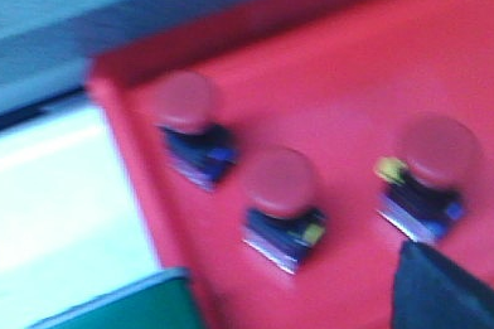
> How far is the dark red mushroom-head push button at pixel (284,223) from me, looking through this camera, in centimetres? A rough figure will do. Use a full sentence.
From the viewpoint of this photo, the dark red mushroom-head push button at pixel (284,223) is 33cm away.
> So if I just push forward from here, do I pass within 5cm of the red button cap at pixel (187,93)? Write 1 for yes and 0 for no.
1
> How far past the fingertips, in the pointing direction, is the red plastic tray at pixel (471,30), in centimetres? A rough figure will do. Use a full sentence.
In the pointing direction, the distance still to close between the jaws and the red plastic tray is 34cm.
> need to line the fingers up with the red plastic tray, which way, left or right? Use a full sentence.
Relative to my fingers, the red plastic tray is on my right.
> am I lined up on the dark red mushroom-head push button at pixel (284,223) to within 4cm
Write 1 for yes and 0 for no.
0
> What's the along-axis gap between the gripper tips and the red button cap at pixel (187,93), in centimetres? A rough figure will do. Use a full sentence.
Projected onto the approach axis, the distance from the fingertips to the red button cap at pixel (187,93) comes to 23cm.
